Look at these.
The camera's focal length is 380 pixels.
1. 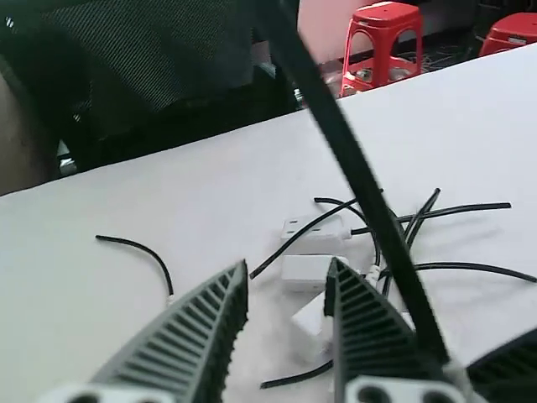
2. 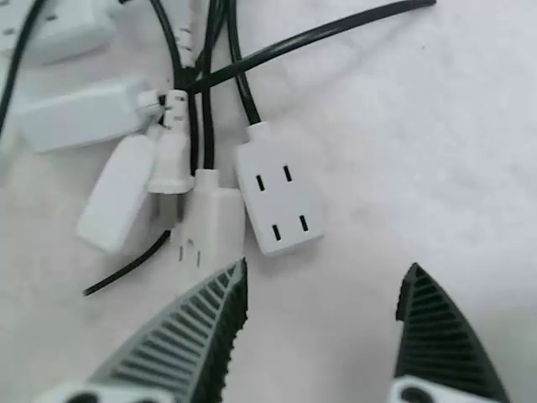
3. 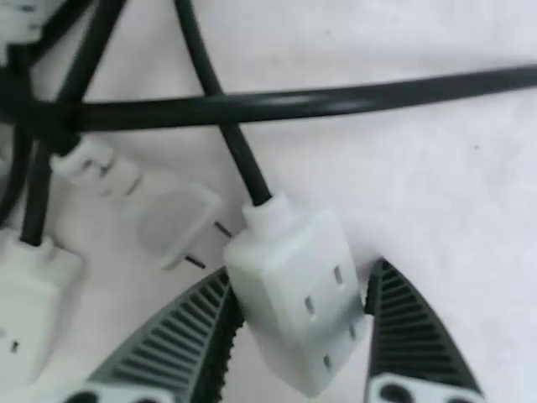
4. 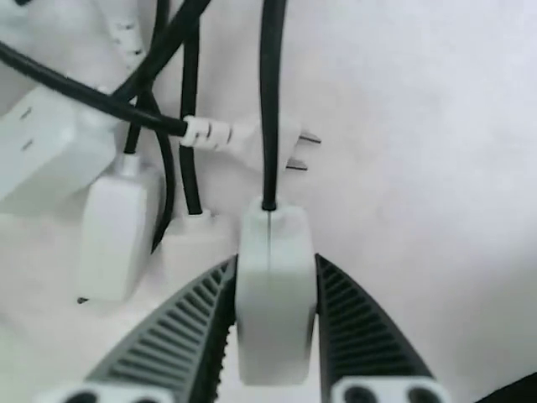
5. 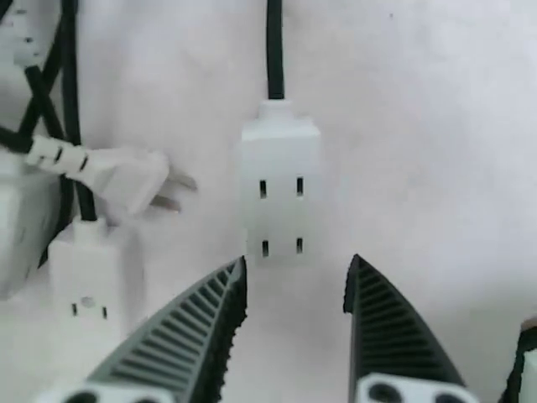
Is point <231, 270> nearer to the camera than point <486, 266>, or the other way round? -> Point <231, 270> is closer to the camera.
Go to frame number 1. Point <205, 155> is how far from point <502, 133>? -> About 0.318 m, straight-line.
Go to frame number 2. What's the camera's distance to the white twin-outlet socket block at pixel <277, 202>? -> Roughly 0.170 m.
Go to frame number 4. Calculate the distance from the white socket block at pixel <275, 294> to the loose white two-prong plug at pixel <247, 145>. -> Best guess: 0.053 m.
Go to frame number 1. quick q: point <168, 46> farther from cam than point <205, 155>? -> yes
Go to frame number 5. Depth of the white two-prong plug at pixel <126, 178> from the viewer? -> Looks like 0.132 m.
